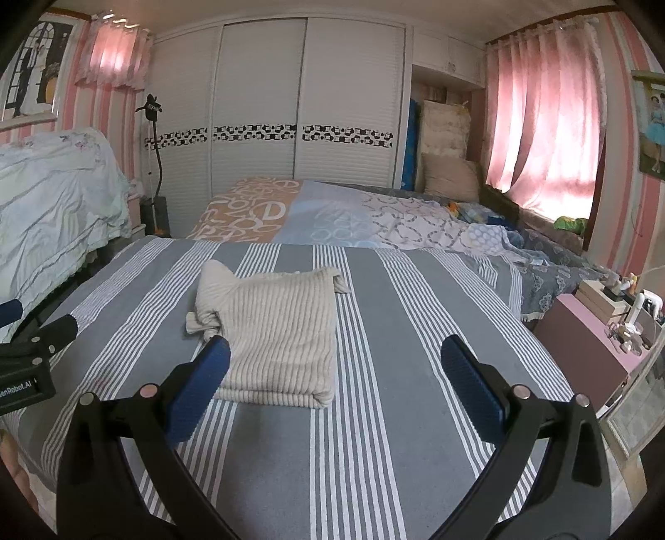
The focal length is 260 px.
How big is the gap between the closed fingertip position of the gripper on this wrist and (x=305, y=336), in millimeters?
204

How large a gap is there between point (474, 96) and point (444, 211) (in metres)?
1.650

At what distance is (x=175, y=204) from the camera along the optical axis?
8.197ft

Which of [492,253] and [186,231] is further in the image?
[186,231]

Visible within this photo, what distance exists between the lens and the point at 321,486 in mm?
179

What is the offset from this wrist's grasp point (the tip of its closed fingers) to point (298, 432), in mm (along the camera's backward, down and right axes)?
(-108, 146, -39)

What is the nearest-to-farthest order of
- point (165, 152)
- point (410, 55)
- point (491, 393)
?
point (491, 393) < point (410, 55) < point (165, 152)

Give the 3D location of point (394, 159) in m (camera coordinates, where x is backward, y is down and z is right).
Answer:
(-2.371, -1.063, 0.619)

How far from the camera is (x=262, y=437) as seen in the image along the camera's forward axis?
225 mm

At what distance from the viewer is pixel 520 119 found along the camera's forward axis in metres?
1.479

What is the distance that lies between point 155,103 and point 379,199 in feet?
7.302

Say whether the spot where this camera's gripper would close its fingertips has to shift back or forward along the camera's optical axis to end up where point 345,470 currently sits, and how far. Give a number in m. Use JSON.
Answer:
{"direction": "forward", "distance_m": 0.068}

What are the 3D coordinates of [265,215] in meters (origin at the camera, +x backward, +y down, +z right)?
(-1.434, -0.289, -0.385)

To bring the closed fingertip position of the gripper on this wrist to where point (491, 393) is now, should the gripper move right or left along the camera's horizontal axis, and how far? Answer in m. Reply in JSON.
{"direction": "right", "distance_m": 0.051}

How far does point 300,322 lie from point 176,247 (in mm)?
528

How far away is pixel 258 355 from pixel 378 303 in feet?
0.882

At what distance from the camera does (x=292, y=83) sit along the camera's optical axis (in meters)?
2.037

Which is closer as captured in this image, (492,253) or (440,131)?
(492,253)

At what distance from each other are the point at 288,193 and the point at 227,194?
43.3 cm

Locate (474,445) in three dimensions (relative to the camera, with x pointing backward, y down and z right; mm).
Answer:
(-211, 210, 167)

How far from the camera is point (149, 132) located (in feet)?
6.851

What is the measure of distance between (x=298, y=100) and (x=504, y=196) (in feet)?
7.002

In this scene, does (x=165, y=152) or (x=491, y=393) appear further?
(x=165, y=152)

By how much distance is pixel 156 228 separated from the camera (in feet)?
7.147

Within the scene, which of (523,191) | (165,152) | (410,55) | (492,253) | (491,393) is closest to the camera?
(491,393)

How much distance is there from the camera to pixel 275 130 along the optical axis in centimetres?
225.7

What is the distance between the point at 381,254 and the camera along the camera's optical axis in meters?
0.699
